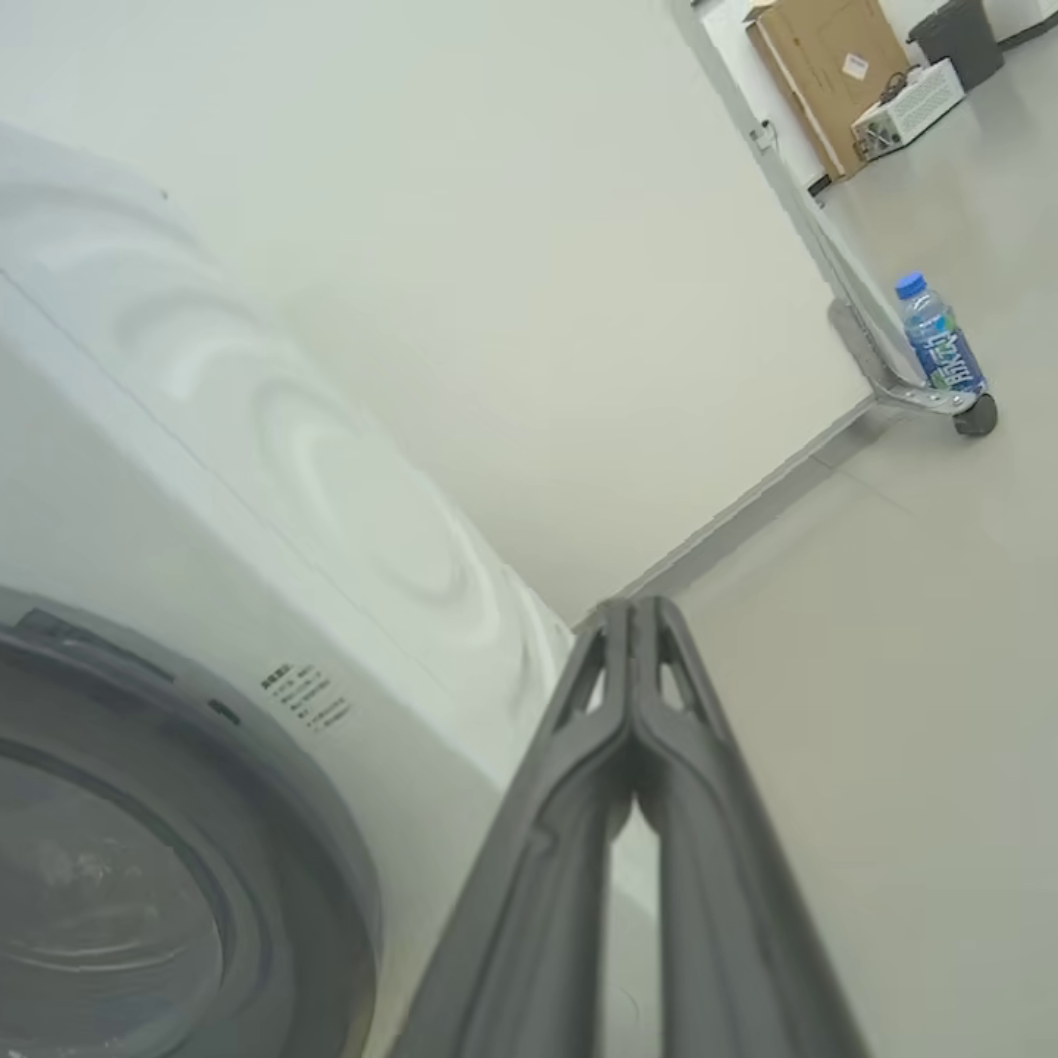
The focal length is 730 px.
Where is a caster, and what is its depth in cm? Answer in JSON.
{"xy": [973, 420], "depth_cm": 97.6}
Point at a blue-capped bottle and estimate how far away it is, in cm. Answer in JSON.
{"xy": [933, 332], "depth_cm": 102.7}
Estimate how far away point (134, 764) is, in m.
0.399
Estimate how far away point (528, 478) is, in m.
1.028
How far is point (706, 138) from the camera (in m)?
0.962
